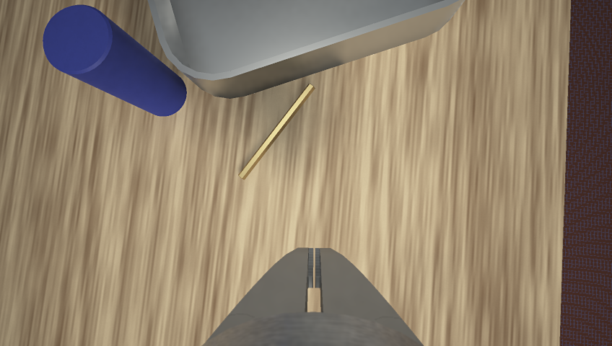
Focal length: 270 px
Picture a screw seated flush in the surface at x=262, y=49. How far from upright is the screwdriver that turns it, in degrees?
0°
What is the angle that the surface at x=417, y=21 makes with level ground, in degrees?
90°
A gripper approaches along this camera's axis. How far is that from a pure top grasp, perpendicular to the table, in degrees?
5°
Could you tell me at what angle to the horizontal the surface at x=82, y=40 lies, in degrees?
0°
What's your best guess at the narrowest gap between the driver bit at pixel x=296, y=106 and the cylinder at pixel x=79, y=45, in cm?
6.2 cm
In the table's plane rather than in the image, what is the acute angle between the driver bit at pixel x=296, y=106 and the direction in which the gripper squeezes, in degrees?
53°
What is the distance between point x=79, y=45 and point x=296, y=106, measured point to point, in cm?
11.3 cm
